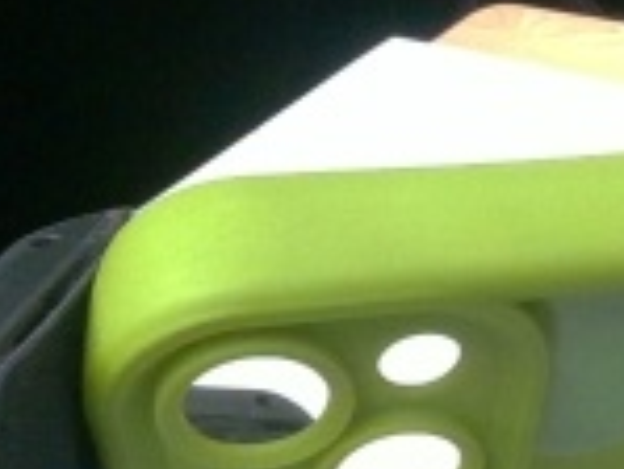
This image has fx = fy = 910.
Query: Let me know the depth of the green phone case at pixel (466, 450).
A. 8 cm B. 6 cm
Result: A.
Query: Between the spot at (542, 270) and the spot at (337, 161), which is at greater depth?
A. the spot at (337, 161) B. the spot at (542, 270)
Result: A.
Query: What is the distance between the spot at (337, 161) and the spot at (600, 207), measured point to point?
A. 6 cm B. 11 cm C. 44 cm D. 22 cm
Result: C.
Query: Need depth of the spot at (286, 219) from the camera.
A. 13 cm B. 7 cm C. 4 cm
Result: B.
Query: 10 cm — is the spot at (337, 358) closer than that to the camera?
A. Yes B. No
Result: A.
Query: Tell me the distance from the viewpoint to the spot at (533, 458).
A. 9 cm B. 6 cm
Result: A.
Query: What depth does the camera see the spot at (600, 207) at?
A. 16 cm B. 7 cm C. 3 cm
Result: B.
Query: What is the direct line distance between the spot at (542, 270) and the green phone case at pixel (466, 450)? I need it in centimetres. No need to be exact.
Result: 2 cm
